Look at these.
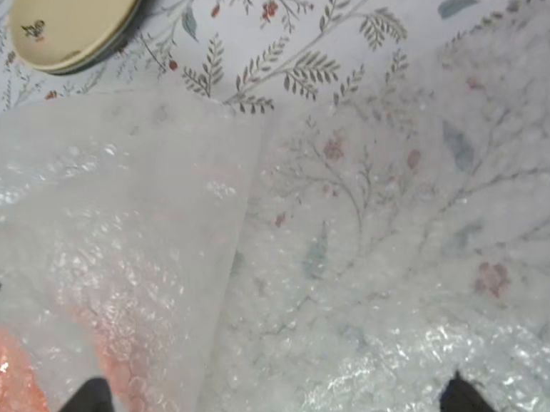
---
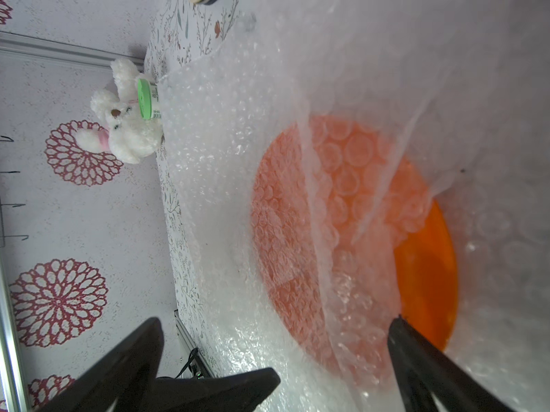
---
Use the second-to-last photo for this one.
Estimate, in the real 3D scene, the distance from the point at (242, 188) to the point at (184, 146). 2.3 inches.
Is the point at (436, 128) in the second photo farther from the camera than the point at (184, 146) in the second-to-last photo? No.
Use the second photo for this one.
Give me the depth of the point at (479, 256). 3.9 inches.
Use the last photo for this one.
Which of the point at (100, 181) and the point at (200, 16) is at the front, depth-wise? The point at (200, 16).
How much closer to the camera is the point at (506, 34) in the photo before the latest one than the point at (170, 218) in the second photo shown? 14.1 inches.
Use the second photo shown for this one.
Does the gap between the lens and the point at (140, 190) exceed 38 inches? No.
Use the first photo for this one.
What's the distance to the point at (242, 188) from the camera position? 12.1 inches.
